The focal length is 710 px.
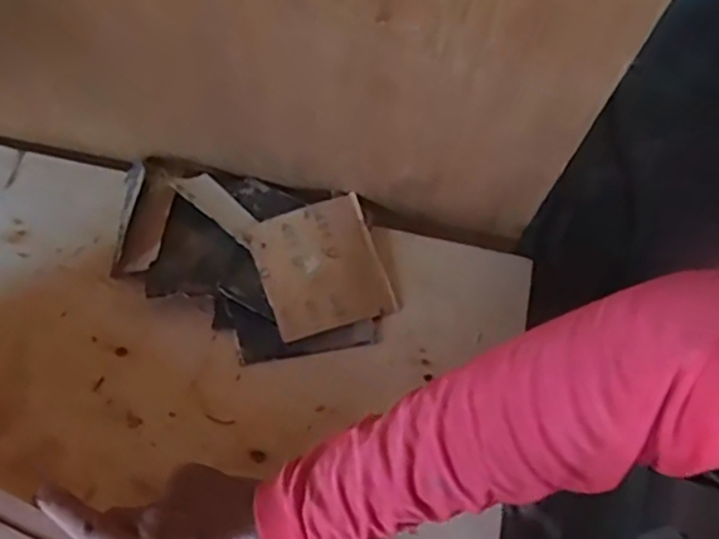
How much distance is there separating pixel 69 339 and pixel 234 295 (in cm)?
13.9

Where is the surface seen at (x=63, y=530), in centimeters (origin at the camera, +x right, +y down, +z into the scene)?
(-18.3, 16.2, 42.9)

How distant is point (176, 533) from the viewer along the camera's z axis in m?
0.421

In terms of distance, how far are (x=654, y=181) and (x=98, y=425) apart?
1683mm

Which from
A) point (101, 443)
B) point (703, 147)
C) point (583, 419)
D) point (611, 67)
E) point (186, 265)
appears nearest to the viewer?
point (583, 419)

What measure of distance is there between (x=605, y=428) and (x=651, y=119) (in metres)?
1.686

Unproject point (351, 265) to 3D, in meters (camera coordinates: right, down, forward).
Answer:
(-0.007, -0.004, 0.589)

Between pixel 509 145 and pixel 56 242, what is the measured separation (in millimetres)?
387

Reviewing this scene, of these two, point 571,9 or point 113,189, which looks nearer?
point 571,9

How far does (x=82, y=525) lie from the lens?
16.74 inches

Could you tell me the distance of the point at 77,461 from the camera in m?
0.521

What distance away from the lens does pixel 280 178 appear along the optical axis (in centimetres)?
61.7

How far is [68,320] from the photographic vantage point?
0.572m

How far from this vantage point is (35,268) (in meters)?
0.590

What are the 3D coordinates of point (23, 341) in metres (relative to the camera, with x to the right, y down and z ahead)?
(-0.272, 0.059, 0.559)

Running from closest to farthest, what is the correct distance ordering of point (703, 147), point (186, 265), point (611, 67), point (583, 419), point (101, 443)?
point (583, 419)
point (611, 67)
point (101, 443)
point (186, 265)
point (703, 147)

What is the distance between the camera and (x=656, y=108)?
182.2 centimetres

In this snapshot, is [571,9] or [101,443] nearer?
[571,9]

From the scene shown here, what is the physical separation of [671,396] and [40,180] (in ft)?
1.787

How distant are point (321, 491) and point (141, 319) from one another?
239 mm

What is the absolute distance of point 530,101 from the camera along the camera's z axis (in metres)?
0.444

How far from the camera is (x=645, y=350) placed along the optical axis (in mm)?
307

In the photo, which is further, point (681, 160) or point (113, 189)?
point (681, 160)
